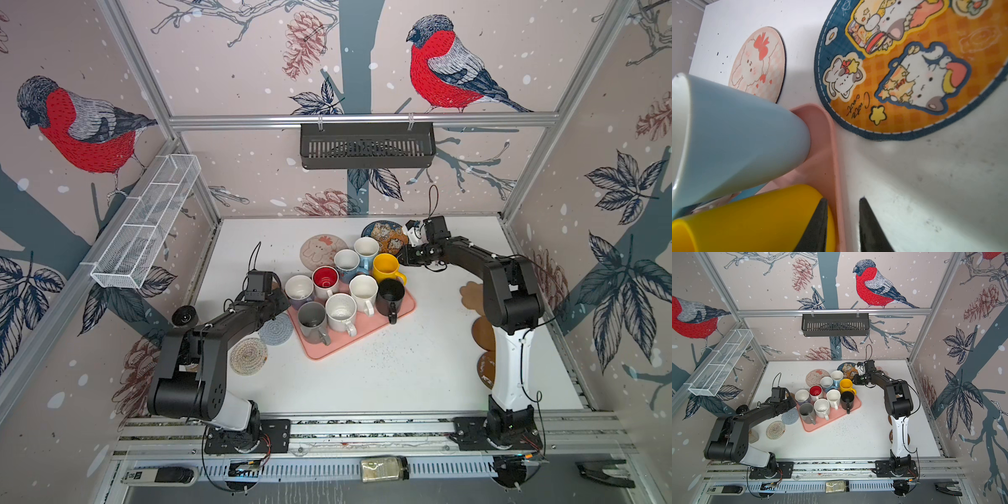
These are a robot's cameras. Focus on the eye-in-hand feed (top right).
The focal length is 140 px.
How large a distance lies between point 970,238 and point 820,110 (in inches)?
6.19

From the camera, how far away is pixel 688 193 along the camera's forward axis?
0.085 meters

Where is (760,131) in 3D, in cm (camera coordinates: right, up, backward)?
(-6.2, -0.4, -11.2)

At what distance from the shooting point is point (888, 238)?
11.7cm

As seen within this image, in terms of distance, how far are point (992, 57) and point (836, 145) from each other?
0.138 meters

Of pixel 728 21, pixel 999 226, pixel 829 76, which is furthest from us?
pixel 728 21

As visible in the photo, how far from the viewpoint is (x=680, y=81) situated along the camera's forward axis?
9.0 cm

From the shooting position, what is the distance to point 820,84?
0.172 metres

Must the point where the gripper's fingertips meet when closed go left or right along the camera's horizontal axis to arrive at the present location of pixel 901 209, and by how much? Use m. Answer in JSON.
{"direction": "right", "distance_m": 0.048}

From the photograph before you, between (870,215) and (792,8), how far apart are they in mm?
278

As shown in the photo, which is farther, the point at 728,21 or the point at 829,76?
the point at 728,21

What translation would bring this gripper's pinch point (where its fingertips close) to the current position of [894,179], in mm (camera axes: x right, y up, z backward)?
(45, 8, -24)

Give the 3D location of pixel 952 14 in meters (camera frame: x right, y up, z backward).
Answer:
(0.090, 0.083, -0.110)

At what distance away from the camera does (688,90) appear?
8.4 cm

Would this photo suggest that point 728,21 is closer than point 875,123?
No

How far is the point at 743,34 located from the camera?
0.301 meters

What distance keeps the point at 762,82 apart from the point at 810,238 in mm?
238

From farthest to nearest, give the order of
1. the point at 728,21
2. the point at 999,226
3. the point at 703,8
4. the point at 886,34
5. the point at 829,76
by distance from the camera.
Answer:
the point at 703,8, the point at 728,21, the point at 829,76, the point at 886,34, the point at 999,226

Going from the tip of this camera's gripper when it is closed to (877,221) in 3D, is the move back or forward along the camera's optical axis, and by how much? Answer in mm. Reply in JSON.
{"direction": "back", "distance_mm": 23}

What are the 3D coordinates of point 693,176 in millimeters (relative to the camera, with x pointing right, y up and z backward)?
(-84, -27, -83)

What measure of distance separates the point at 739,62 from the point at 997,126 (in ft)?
1.262

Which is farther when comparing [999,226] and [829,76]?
[829,76]

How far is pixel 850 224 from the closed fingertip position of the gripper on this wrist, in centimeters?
5.5

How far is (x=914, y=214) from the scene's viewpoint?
4.32 inches

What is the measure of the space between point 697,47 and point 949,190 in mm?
701

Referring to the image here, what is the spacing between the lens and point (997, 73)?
0.093 meters

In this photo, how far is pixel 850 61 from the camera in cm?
15.4
